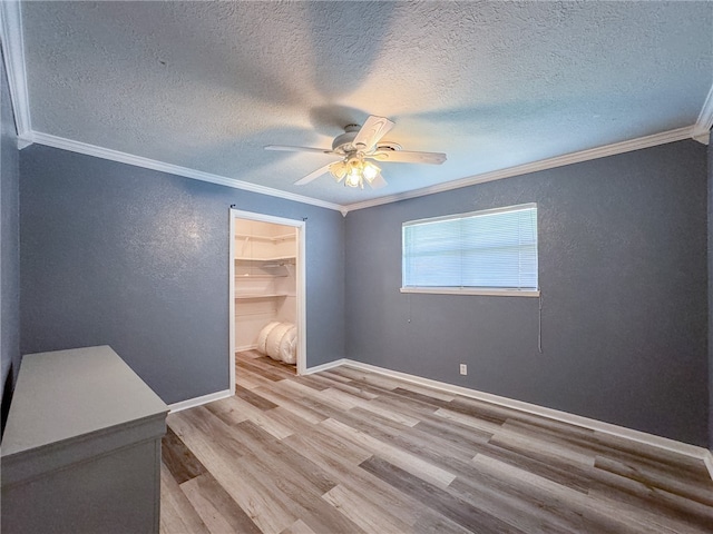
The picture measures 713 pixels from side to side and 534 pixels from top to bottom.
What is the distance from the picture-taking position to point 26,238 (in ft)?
7.52

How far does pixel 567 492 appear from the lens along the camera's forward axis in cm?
188

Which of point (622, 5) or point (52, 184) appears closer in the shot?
point (622, 5)

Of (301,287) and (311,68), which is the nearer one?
(311,68)

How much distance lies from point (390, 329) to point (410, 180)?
6.58 ft

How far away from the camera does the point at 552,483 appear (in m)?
1.96

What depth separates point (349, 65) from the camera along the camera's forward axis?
5.15ft

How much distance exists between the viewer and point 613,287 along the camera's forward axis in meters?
2.59

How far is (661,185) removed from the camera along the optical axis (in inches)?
94.8

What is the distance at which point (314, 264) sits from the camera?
4.40 metres

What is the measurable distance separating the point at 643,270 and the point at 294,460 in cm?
315

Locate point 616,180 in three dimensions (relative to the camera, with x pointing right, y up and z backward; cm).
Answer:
(225, 75, -260)

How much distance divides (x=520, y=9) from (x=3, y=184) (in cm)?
259

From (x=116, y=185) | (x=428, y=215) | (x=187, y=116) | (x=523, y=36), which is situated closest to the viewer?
(x=523, y=36)

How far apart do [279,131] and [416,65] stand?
1.16 metres

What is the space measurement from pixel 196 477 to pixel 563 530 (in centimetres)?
222

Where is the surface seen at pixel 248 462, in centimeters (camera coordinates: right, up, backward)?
(-79, -143, -220)

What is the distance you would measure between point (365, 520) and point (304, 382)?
2364 mm

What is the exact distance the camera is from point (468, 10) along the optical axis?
49.4 inches

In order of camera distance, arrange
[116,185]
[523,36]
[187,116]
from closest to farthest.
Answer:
[523,36]
[187,116]
[116,185]

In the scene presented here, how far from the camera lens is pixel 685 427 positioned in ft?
7.50

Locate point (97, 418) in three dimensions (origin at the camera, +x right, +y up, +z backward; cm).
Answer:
(-99, -58, -115)

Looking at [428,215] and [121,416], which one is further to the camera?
[428,215]
